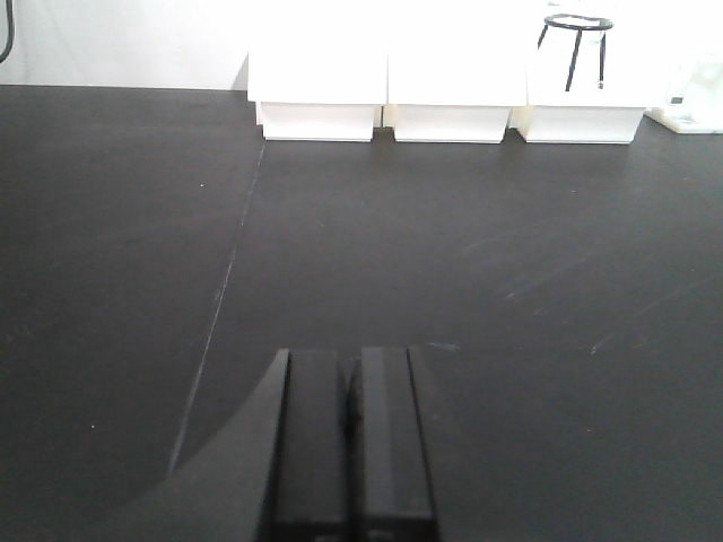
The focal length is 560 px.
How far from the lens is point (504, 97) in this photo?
0.636 m

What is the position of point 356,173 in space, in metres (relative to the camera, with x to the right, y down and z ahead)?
(0.010, -0.079, 0.593)

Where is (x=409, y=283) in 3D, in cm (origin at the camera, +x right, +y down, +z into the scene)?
(4.7, 2.7, 41.9)

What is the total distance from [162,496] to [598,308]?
385 millimetres

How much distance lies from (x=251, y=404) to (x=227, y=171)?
1.693 ft

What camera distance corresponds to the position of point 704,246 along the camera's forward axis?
475 mm

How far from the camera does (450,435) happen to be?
87 mm

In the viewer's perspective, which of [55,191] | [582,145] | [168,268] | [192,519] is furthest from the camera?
[582,145]

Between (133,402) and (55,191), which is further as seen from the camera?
(55,191)

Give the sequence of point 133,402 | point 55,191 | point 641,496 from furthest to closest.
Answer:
point 55,191 > point 133,402 > point 641,496

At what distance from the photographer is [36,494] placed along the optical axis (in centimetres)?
26.3

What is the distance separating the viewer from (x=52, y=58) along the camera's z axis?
812 mm

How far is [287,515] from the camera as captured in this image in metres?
0.074

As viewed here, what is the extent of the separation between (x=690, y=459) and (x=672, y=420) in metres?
0.026

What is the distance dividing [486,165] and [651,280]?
0.766 feet

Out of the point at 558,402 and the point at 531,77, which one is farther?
the point at 531,77

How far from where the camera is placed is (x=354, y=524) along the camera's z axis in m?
0.073

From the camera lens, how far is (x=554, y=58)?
27.38 inches

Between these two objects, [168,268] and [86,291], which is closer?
[86,291]

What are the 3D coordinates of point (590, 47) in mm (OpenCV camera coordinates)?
(304, -251, 705)

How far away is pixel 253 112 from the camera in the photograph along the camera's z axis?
754 mm

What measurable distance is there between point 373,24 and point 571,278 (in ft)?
1.263

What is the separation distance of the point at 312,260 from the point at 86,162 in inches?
12.12
